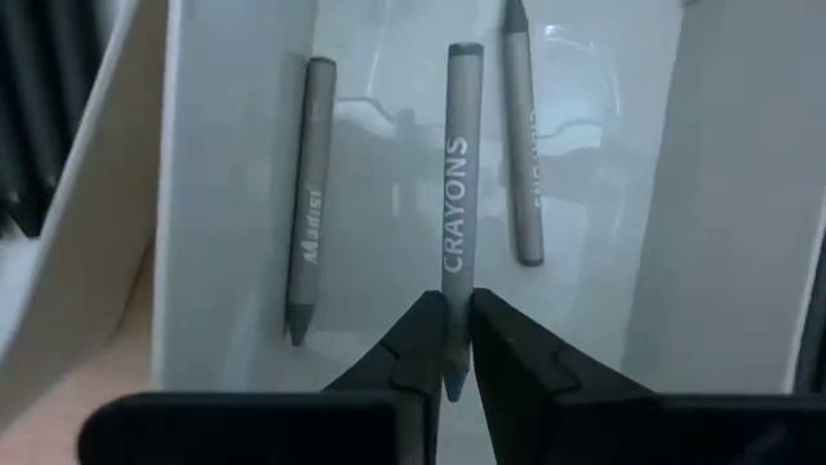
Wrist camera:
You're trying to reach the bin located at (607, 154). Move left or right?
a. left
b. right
b. right
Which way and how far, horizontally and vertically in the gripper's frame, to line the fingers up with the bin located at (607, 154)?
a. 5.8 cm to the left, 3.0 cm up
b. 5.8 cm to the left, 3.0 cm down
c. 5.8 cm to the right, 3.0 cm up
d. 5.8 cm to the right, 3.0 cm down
c. 5.8 cm to the right, 3.0 cm up
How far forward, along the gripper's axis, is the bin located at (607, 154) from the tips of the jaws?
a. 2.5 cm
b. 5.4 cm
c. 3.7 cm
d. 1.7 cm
b. 5.4 cm
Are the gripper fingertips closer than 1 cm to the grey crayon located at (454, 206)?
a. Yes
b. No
b. No
